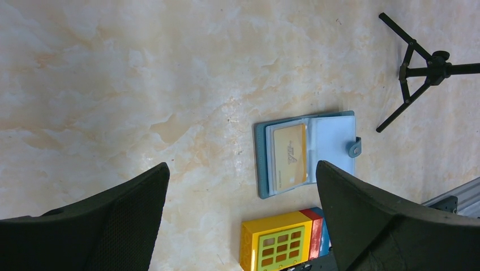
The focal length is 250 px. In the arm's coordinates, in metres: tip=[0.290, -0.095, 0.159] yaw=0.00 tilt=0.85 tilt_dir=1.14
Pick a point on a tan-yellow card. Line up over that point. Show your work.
Tan-yellow card: pixel (288, 136)
Going straight down, the gripper lands at: (188, 138)
Error right in the picture ≈ 0.131 m
Error up in the picture ≈ -0.002 m
Picture right, in the arm's axes = (cos(yaw), sin(yaw)) = (cos(0.00), sin(0.00)) = (1.000, 0.000)
Picture up, in the arm's axes = (-sin(yaw), cos(yaw)) = (0.000, 1.000)
Move = error right · picture right + error up · picture up = 0.131 · (1.000, 0.000) + (-0.002) · (0.000, 1.000) = (0.131, -0.002) m
Goal = tip + move = (0.290, -0.095) + (0.131, -0.002) = (0.421, -0.097) m
Distance to move = √(0.131² + (-0.002)²) = 0.131 m
Lined up already (within 0.02 m)? 0.131 ≥ 0.02, so no
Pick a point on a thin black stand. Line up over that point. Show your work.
Thin black stand: pixel (438, 70)
Going straight down, the gripper lands at: (188, 138)
Error right in the picture ≈ 0.356 m
Error up in the picture ≈ 0.094 m
Picture right, in the arm's axes = (cos(yaw), sin(yaw)) = (cos(0.00), sin(0.00)) = (1.000, 0.000)
Picture up, in the arm's axes = (-sin(yaw), cos(yaw)) = (0.000, 1.000)
Move = error right · picture right + error up · picture up = 0.356 · (1.000, 0.000) + 0.094 · (0.000, 1.000) = (0.356, 0.094) m
Goal = tip + move = (0.290, -0.095) + (0.356, 0.094) = (0.646, -0.001) m
Distance to move = √(0.356² + 0.094²) = 0.368 m
Lined up already (within 0.02 m)? 0.368 ≥ 0.02, so no
